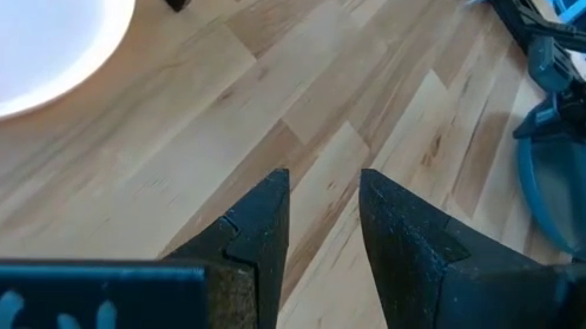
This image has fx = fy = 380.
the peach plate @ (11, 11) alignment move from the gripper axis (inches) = left: 6.7, then up: 1.6
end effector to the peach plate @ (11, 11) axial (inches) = 4.9
